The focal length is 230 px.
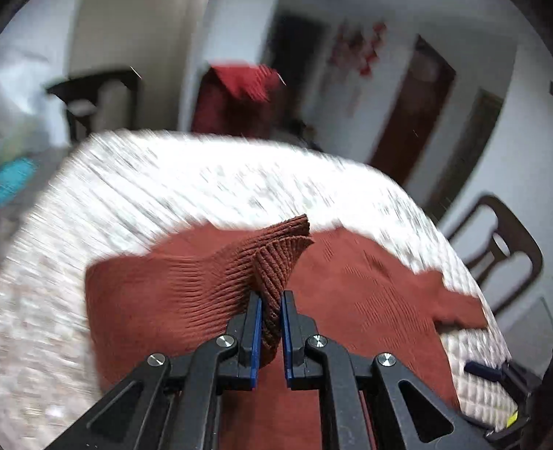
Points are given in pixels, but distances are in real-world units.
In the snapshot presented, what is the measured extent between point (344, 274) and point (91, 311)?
0.279 m

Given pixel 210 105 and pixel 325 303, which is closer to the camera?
pixel 325 303

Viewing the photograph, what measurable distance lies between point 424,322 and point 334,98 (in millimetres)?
3108

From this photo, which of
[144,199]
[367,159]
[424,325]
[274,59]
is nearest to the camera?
[424,325]

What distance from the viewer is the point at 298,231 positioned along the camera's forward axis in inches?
6.52

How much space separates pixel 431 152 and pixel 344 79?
4.800 feet

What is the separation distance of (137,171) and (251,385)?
1.277 ft

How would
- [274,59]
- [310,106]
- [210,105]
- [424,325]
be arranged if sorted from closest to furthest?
1. [424,325]
2. [210,105]
3. [274,59]
4. [310,106]

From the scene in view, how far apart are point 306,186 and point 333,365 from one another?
39.2cm

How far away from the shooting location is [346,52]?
2.267 metres

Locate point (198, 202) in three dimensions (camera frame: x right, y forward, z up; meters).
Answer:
(-0.111, 0.309, 0.033)

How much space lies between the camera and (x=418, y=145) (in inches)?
96.20

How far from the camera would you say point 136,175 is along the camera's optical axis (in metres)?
0.321

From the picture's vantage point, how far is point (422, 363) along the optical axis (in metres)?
0.184

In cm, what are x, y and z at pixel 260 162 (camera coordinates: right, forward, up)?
(-3.2, 46.1, 13.0)

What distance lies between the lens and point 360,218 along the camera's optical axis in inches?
15.71

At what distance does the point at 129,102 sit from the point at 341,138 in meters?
2.569

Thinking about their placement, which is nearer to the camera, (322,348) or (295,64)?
(322,348)

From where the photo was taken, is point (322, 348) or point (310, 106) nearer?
point (322, 348)

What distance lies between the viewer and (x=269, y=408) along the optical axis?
0.427 feet

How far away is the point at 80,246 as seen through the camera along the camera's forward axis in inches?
7.53

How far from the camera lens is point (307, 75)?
301.1 centimetres

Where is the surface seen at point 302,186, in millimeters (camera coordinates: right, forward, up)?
(51, 429, 75)
